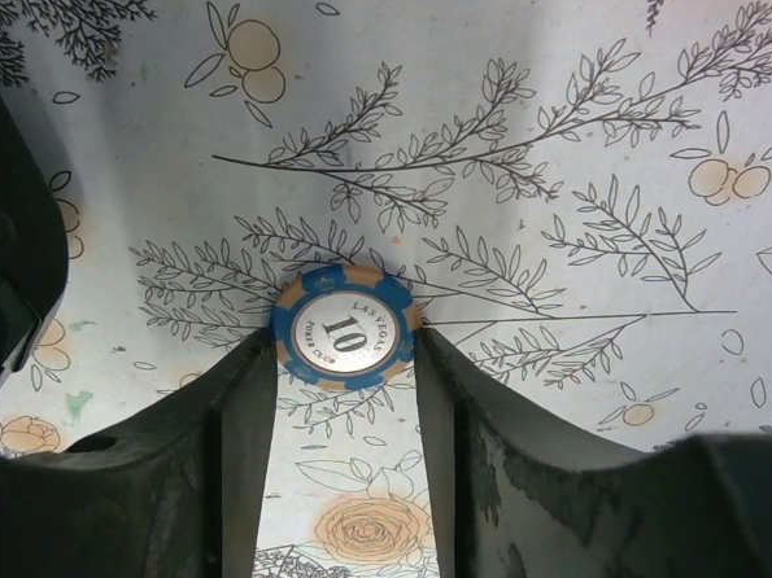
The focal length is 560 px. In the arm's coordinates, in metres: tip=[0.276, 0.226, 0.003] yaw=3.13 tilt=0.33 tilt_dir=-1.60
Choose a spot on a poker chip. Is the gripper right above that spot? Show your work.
Poker chip: at (345, 318)
Spot straight below the gripper: (346, 342)
Gap right in the picture ≈ 0.000 m
Gap up in the picture ≈ 0.010 m
Picture right, in the arm's axes = (cos(yaw), sin(yaw)) = (cos(3.13), sin(3.13)) = (-1.000, 0.012)
Picture up, in the arm's axes = (-sin(yaw), cos(yaw)) = (-0.012, -1.000)
Move = gap right × picture right + gap up × picture up = 0.000 × (-1.000, 0.012) + 0.010 × (-0.012, -1.000) = (0.000, -0.010) m
Target = tip + move = (0.276, 0.226) + (0.000, -0.010) = (0.276, 0.216) m
Length of the move = √(0.000² + (-0.010)²) = 0.010 m
Lined up (within 0.02 m)? 0.010 < 0.02, so yes
